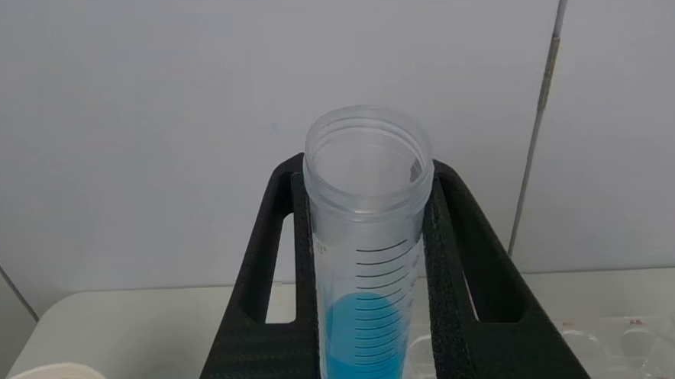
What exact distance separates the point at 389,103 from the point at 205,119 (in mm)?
115

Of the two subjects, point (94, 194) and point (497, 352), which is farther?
point (94, 194)

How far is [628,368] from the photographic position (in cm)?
27.5

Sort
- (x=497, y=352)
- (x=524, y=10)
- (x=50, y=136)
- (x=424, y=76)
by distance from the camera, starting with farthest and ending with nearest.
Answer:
(x=50, y=136)
(x=424, y=76)
(x=524, y=10)
(x=497, y=352)

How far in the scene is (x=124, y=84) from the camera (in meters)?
0.290

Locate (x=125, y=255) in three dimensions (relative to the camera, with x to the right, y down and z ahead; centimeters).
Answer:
(-16.8, 5.2, 38.6)

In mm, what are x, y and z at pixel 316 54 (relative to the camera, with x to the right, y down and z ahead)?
(-12, -77, 279)

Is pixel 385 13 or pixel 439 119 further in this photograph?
pixel 439 119

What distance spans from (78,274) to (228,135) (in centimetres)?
19.8

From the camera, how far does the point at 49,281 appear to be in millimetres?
405

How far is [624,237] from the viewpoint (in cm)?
37.7

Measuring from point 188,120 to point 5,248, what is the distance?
8.11 inches

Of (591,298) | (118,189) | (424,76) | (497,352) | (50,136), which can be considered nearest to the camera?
(497,352)

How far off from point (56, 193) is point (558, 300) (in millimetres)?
382

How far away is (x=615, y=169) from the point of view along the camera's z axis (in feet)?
1.095

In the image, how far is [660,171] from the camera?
336 mm

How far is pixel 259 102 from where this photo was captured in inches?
11.75

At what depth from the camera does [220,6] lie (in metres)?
0.261

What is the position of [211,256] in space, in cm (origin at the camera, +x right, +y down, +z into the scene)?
(-10.0, 5.3, 38.8)

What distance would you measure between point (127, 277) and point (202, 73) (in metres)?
0.207

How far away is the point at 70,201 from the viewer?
350mm

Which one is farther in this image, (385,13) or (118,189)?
(118,189)

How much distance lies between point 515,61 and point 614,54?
0.056 metres
